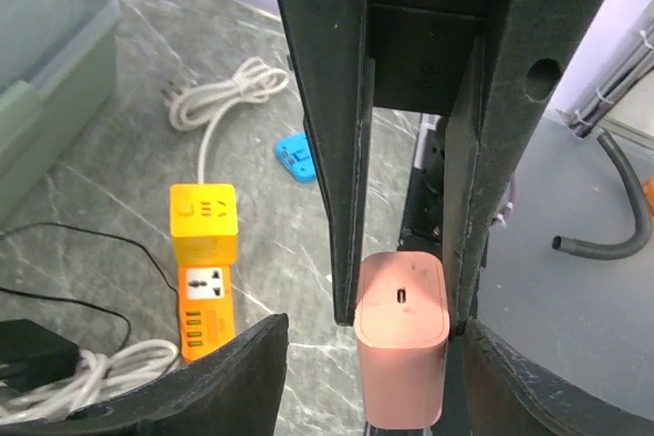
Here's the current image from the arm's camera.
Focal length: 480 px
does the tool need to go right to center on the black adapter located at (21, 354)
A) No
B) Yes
A
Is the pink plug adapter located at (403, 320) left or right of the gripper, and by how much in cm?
0.9 cm right
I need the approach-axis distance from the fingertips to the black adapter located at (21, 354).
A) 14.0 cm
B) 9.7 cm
B
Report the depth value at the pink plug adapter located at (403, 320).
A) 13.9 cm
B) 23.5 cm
A
